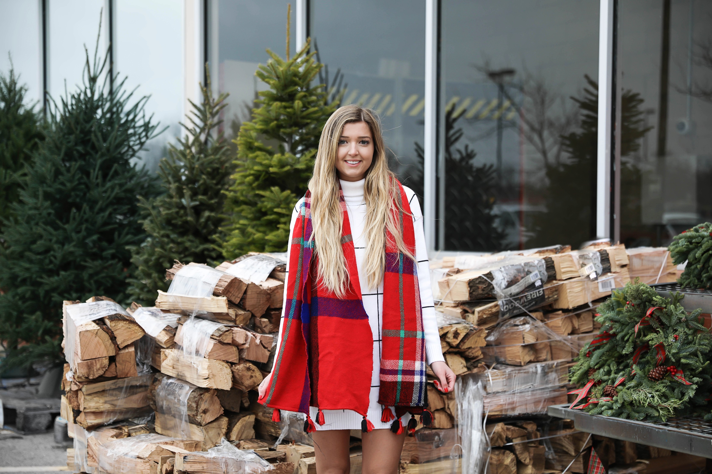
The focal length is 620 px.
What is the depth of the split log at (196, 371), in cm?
336.1
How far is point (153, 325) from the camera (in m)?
3.754
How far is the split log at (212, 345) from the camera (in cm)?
335.9
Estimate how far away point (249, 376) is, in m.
3.400
